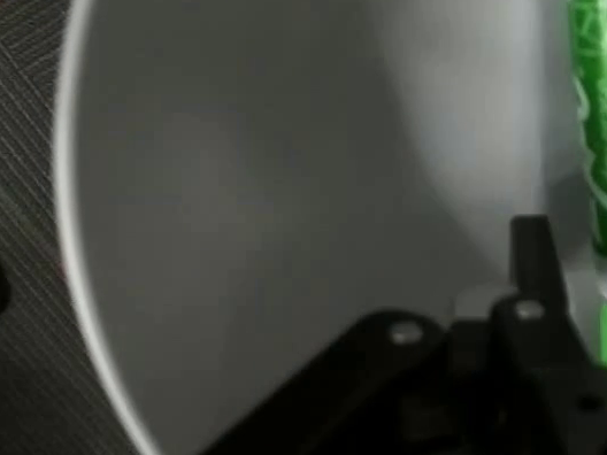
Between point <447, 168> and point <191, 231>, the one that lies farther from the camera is point <447, 168>.
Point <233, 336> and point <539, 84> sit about 8 centimetres from each other.
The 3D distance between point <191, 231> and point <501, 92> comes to 7 centimetres.
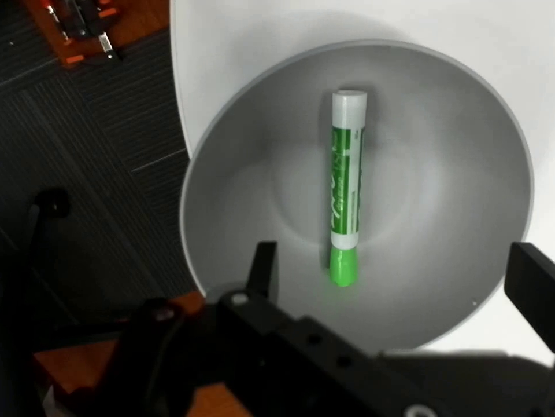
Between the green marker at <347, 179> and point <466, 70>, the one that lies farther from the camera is the green marker at <347, 179>.
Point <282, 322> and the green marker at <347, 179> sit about 15 centimetres from each other.
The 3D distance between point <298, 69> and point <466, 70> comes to 7 centimetres.
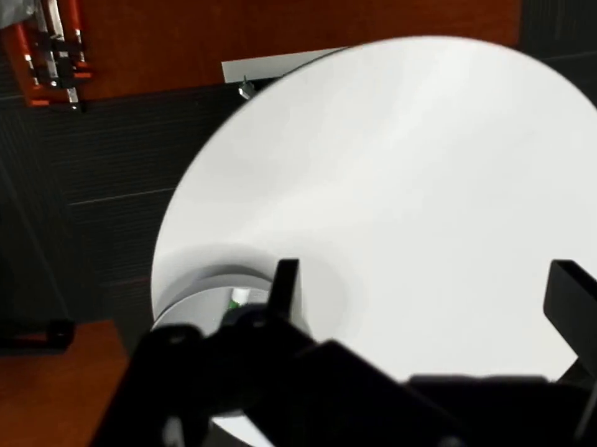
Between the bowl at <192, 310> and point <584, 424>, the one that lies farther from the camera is the bowl at <192, 310>.
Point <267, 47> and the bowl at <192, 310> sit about 81 centimetres from each other.
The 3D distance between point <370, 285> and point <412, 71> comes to 25 centimetres.
